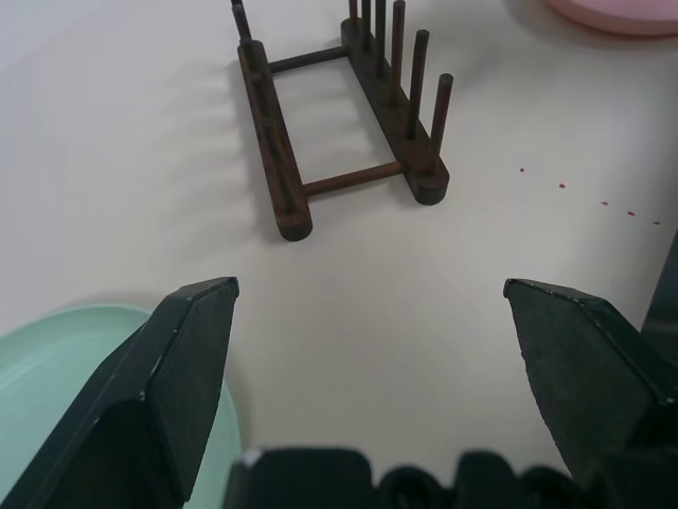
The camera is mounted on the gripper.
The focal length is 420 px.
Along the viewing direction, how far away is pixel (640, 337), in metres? 0.069 m.
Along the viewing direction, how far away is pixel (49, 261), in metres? 0.281 m.
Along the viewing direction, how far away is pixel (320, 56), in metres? 0.355 m.
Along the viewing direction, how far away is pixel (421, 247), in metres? 0.265 m.
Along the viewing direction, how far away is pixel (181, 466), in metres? 0.068 m.
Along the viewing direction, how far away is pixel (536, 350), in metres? 0.091 m.
